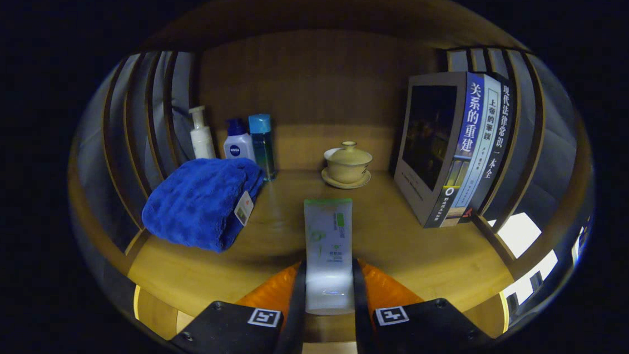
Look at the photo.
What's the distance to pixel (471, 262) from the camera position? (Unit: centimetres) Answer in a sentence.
Along the camera's viewing axis, pixel (471, 262) is 14.4 cm out.
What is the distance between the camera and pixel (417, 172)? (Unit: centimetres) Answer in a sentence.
The z-distance from the camera to pixel (417, 172) is 25.3 cm.
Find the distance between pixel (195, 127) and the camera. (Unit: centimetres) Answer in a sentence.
Relative to the camera, pixel (195, 127) sits at a depth of 29.5 cm.
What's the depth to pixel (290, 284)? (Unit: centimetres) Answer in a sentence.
The distance between the lens and pixel (290, 284) is 10.2 cm.
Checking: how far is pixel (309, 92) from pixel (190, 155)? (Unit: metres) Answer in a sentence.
The Euclidean distance from pixel (309, 92) to pixel (190, 155) measures 0.296 m.
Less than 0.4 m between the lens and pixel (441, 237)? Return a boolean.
True
